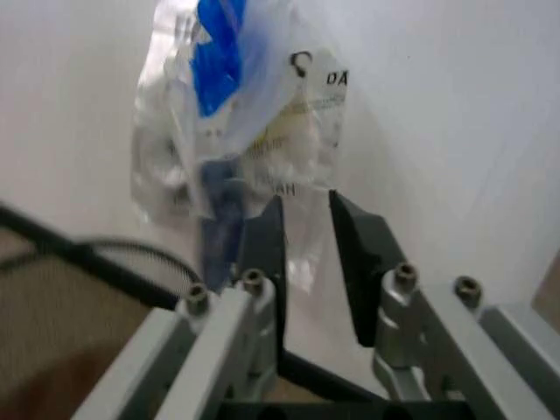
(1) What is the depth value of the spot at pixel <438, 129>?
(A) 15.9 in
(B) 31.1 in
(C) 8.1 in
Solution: (A)
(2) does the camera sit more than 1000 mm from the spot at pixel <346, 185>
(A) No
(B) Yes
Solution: (A)
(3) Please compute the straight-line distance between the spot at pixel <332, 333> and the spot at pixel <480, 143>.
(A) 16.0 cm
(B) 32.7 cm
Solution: (B)
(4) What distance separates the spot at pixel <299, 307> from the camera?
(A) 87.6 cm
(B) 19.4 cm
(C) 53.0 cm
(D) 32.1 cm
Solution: (C)
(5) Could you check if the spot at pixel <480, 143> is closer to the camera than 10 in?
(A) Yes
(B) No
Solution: (B)
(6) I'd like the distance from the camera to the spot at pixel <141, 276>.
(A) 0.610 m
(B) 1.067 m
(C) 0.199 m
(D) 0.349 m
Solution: (A)
